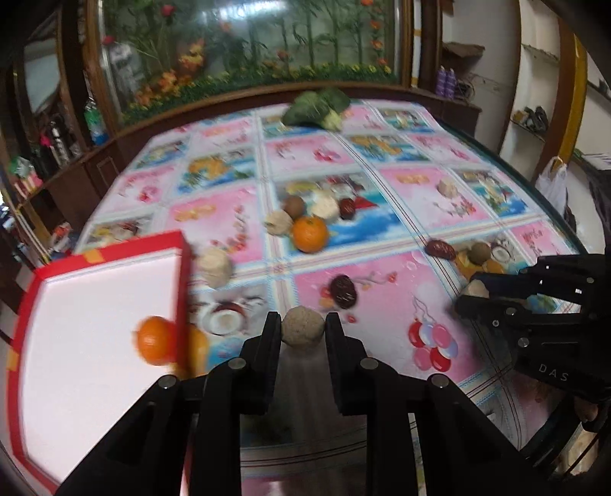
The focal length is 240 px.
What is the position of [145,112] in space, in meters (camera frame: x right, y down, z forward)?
(-0.875, -0.810, 0.899)

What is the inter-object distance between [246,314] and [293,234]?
77mm

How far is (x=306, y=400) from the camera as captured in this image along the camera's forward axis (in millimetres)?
128

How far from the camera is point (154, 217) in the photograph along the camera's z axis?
10.31 inches

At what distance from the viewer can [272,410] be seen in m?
0.12

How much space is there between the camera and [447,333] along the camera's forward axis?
14.9 cm

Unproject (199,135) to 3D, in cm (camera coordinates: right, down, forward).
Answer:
(-23.6, -28.0, 44.7)

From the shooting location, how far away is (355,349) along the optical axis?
8.9cm

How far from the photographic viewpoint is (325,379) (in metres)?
0.14

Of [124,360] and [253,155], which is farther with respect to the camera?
[253,155]

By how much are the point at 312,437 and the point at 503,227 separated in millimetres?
316

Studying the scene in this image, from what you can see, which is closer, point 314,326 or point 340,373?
point 340,373

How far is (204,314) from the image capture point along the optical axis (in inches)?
6.75

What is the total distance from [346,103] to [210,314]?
46.7cm

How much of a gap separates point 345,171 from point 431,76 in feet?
5.11

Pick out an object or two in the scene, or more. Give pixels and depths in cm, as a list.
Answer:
- ball (304,331): 11.5 cm

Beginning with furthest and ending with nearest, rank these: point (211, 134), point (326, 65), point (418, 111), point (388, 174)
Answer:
1. point (326, 65)
2. point (418, 111)
3. point (211, 134)
4. point (388, 174)

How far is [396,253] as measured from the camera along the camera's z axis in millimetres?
203
